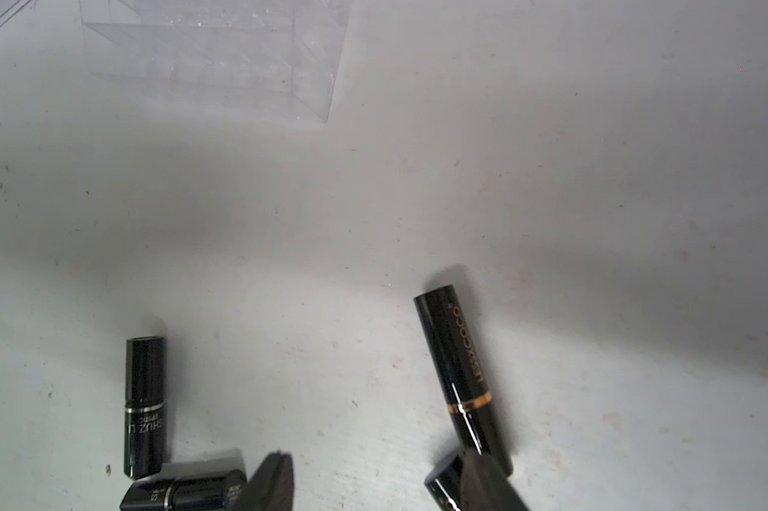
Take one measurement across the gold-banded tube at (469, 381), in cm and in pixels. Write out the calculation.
Real span ≈ 1.9 cm
Opposite edges: (442, 391), (484, 377)
Span in pixels = √((484 - 442)² + (391 - 377)²) = 44 px
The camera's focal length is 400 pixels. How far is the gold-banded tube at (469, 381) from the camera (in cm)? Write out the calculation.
Distance from the camera = focal length × real span / span in pixels = 400 × 1.9 / 44 = 17.3 cm
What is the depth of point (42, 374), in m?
0.290
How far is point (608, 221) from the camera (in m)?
0.174
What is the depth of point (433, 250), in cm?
19.9
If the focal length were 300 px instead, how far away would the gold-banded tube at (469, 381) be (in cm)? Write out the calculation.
Distance from the camera = focal length × real span / span in pixels = 300 × 1.9 / 44 = 13.0 cm
